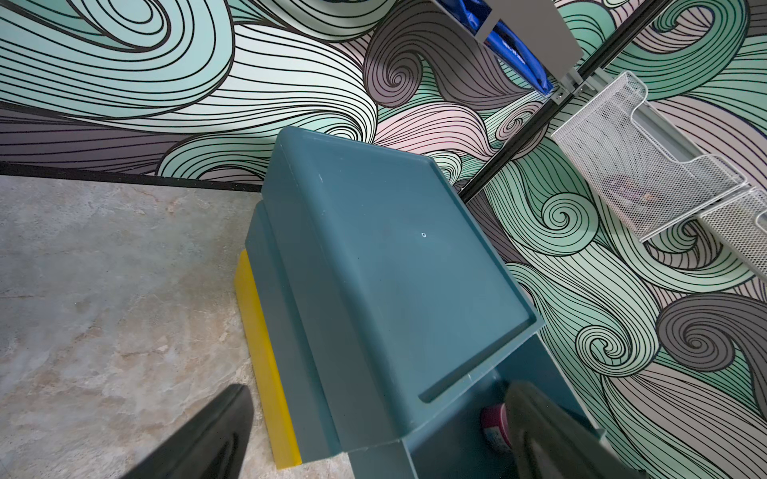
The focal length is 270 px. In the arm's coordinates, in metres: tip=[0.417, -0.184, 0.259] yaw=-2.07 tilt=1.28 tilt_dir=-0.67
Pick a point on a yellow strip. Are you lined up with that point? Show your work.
Yellow strip: pixel (286, 453)
Where the gripper would land, going straight down: (247, 473)
Offset right in the image ~ 0.023 m
Offset up in the image ~ 0.010 m
Image right, in the arm's axes = (cos(yaw), sin(yaw)) = (cos(-2.07), sin(-2.07)) = (-0.479, -0.878)
Image up, in the arm's axes = (-sin(yaw), cos(yaw)) = (0.878, -0.479)
Move = offset right * image right + offset up * image up = 0.023 * (-0.479, -0.878) + 0.010 * (0.878, -0.479) = (-0.002, -0.025) m
Target = tip + move = (0.417, -0.184) + (-0.002, -0.025) = (0.415, -0.209) m
Distance to move = sqrt((-0.002)**2 + (-0.025)**2) = 0.025 m
Lined up (within 0.02 m)? 0.025 >= 0.02, so no
